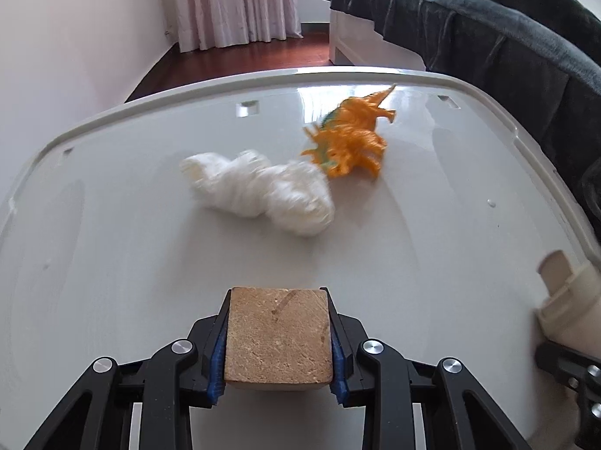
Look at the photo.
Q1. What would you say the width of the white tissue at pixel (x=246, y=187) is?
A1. about 3.5 cm

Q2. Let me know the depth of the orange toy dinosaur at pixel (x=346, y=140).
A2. about 15.9 cm

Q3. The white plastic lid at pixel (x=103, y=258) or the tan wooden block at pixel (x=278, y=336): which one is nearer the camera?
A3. the tan wooden block

